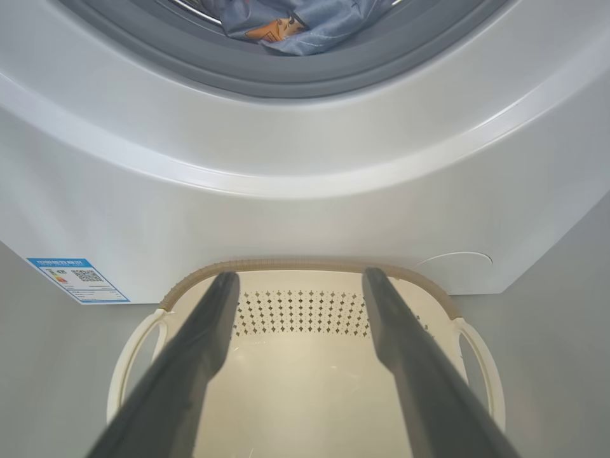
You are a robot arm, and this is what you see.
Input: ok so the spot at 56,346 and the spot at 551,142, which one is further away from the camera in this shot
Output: The spot at 56,346
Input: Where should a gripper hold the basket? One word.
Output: Handles
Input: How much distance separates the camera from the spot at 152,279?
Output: 0.360 metres
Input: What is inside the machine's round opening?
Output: Bluish-grey fabric with an orange patch
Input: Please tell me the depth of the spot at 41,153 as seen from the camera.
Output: 0.216 metres
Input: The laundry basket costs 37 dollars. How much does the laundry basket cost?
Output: 37 dollars
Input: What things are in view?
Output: Washing machine, laundry basket, fabric, sticker, gripper fingers
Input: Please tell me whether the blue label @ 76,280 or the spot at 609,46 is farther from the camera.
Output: The blue label @ 76,280
